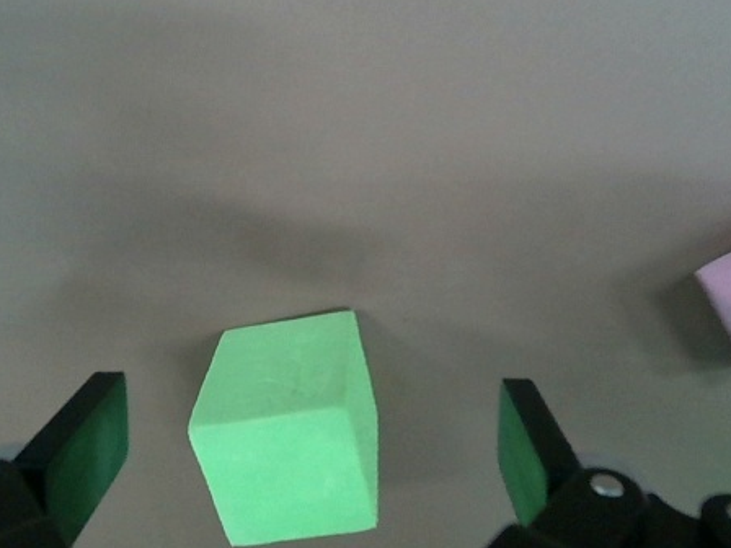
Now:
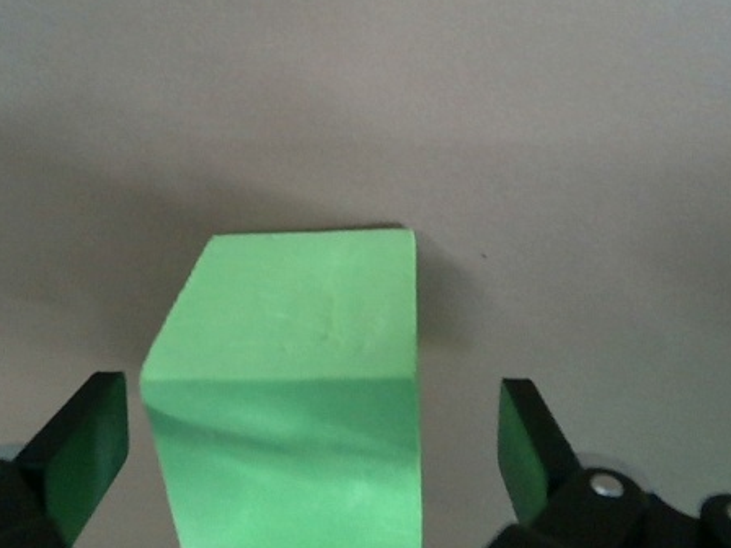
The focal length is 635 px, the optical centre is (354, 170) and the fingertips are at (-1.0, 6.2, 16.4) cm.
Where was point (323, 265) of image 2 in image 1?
[295, 342]
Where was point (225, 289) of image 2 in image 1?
[234, 370]
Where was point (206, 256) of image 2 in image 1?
[221, 346]
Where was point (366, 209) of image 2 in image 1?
[321, 300]
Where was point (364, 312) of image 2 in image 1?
[320, 371]
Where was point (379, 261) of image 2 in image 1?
[331, 335]
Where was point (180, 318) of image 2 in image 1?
[208, 389]
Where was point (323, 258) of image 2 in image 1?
[295, 337]
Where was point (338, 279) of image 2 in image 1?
[304, 351]
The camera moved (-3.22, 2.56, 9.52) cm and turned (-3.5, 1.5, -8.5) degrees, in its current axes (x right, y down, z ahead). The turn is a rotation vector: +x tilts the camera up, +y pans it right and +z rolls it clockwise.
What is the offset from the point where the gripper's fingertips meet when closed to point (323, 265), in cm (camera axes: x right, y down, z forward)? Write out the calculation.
Same point in image 1: (295, 342)
Lens distortion: small
Without the rotation = (295, 342) rotated by (3.5, -1.5, 8.5) degrees = (257, 290)
Shift in x = 257 − 323 = -66 px
Pixels from centre = 257 − 354 = -97 px
Depth = (focal length × move right − pixels from centre × move ahead) / shift = (635 × (-3.22) − (-97) × 9.52) / (-66) = (-2044.7 − (-923.44)) / (-66) = -1121.26 / (-66) = 17.0 cm
Right of the camera = (x − centre x) × depth / focal length = (323 − 354) × 17.0 / 635 = -0.8 cm
Down from the camera = (y − centre y) × depth / focal length = (265 − 170) × 17.0 / 635 = 2.5 cm
From the fingertips = (right, down, depth) − fingertips = (-0.8, 2.5, 17.0) − (-1.0, 6.2, 16.4) = (0.2, -3.7, 0.6) cm
Between the fingers? no
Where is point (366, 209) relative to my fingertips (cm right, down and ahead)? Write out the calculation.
Same point in image 1: (321, 300)
Lens distortion: small
Without the rotation = (321, 300) rotated by (3.5, -1.5, 8.5) degrees = (289, 253)
Shift in x = 289 − 366 = -77 px
Pixels from centre = 289 − 354 = -65 px
Depth = (focal length × move right − pixels from centre × move ahead) / shift = (635 × (-3.22) − (-65) × 9.52) / (-77) = (-2044.7 − (-618.8)) / (-77) = -1425.9 / (-77) = 18.5 cm
Right of the camera = (x − centre x) × depth / focal length = (366 − 354) × 18.5 / 635 = 0.3 cm
Down from the camera = (y − centre y) × depth / focal length = (209 − 170) × 18.5 / 635 = 1.1 cm
From the fingertips = (right, down, depth) − fingertips = (0.3, 1.1, 18.5) − (-1.0, 6.2, 16.4) = (1.3, -5.1, 2.1) cm
Between the fingers? no
